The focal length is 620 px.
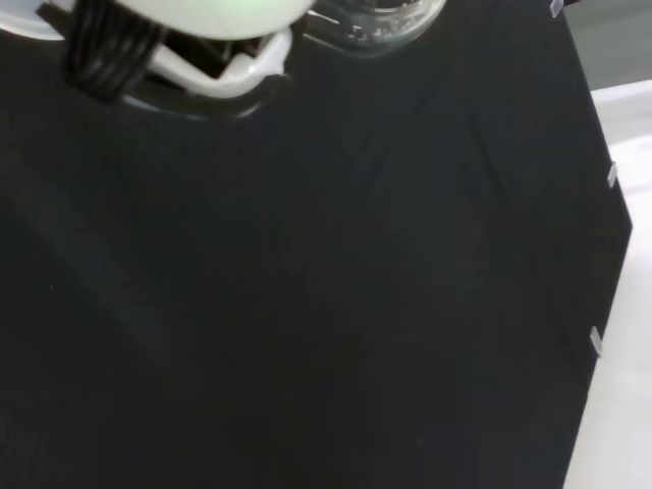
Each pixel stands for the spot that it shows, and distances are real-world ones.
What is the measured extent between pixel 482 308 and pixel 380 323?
16.4 centimetres

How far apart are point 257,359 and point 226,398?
0.106ft

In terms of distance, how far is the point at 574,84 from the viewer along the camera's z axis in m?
0.836

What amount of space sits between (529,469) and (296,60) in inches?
19.31

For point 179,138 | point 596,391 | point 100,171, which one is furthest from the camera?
point 596,391

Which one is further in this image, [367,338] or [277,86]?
[367,338]

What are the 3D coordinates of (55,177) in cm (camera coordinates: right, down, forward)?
(-13.3, -3.3, 30.6)

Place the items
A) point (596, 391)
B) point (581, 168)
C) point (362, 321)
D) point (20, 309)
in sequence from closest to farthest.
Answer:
point (20, 309) → point (362, 321) → point (596, 391) → point (581, 168)

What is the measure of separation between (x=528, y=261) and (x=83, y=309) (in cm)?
51.7

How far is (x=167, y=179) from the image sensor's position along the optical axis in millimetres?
354

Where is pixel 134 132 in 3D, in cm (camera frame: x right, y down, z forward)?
(-10.5, -6.1, 34.0)

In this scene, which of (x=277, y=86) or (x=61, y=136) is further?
(x=277, y=86)

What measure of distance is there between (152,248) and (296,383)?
0.141 m

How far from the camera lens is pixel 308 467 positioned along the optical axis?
0.423 meters

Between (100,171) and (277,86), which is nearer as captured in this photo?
(100,171)

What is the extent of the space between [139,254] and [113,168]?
0.047m

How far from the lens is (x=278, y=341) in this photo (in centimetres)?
40.9

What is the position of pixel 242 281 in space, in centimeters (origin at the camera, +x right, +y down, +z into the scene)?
(-5.4, 2.3, 39.0)

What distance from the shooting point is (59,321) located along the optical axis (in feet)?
0.997

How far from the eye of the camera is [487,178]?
0.640 m

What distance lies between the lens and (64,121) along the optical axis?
31.1cm

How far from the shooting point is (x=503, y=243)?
0.658 m

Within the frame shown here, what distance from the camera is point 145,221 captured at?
1.120 ft
